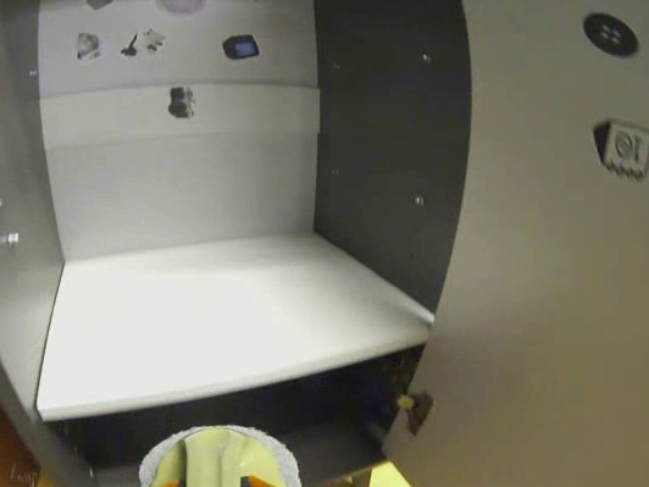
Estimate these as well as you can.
The camera is separated from point column 100, row 209 by 0.420 m.
In this image, the depth of the open cabinet located at column 214, row 321 is roughly 0.315 m.
The actual distance between point column 100, row 209 and the open cabinet located at column 214, row 321 is close to 0.244 m.
